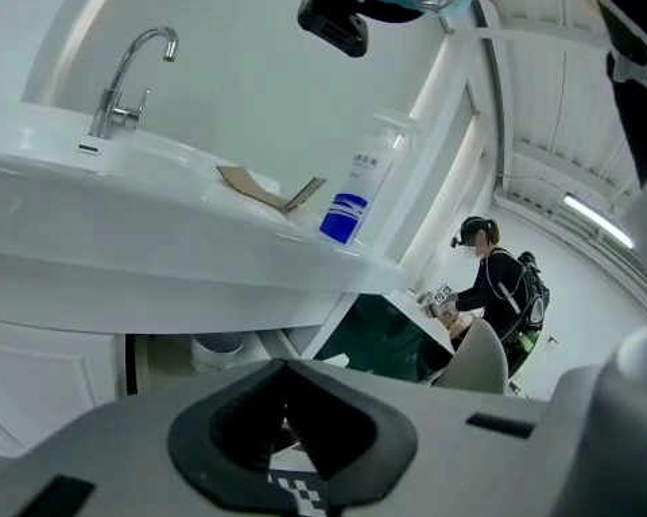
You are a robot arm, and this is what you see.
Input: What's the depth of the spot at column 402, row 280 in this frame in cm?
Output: 33.9
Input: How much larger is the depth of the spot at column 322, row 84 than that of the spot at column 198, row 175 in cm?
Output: 34.7
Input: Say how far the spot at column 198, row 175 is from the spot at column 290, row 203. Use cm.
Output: 23.3
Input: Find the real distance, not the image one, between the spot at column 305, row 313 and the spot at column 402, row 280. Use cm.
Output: 17.2
